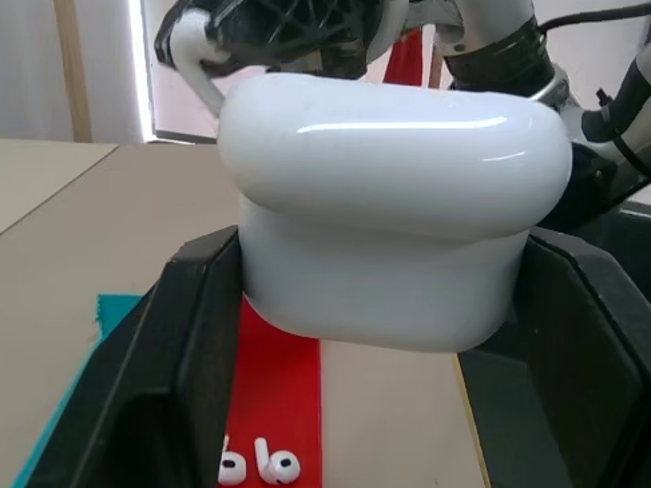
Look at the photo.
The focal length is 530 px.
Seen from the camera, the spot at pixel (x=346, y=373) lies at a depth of 31.3 centimeters.
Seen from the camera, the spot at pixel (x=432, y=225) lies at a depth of 7.8 centimeters.
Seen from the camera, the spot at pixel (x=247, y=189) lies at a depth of 8.0 centimeters.
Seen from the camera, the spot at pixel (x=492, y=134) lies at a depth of 7.4 centimeters.
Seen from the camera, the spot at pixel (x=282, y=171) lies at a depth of 7.6 centimeters.
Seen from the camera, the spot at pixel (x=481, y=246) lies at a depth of 8.5 centimeters.
